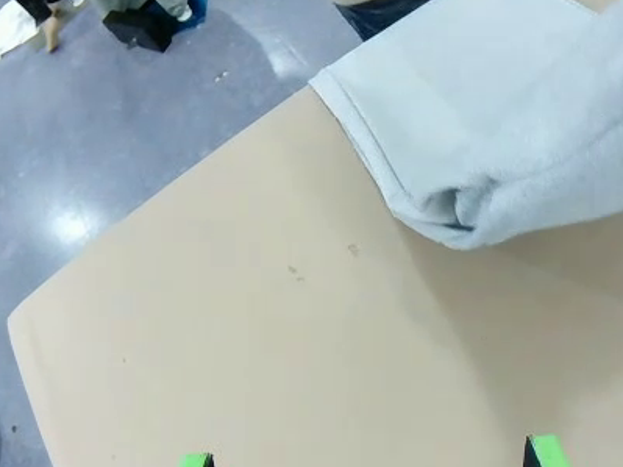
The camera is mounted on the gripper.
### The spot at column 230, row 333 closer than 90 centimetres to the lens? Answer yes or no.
yes

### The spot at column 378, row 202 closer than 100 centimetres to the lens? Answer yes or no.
yes

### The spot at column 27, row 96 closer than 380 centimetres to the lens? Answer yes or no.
yes

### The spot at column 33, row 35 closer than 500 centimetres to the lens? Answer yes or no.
yes

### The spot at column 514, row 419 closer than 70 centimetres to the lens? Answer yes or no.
yes

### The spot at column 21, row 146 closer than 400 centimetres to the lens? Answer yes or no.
yes

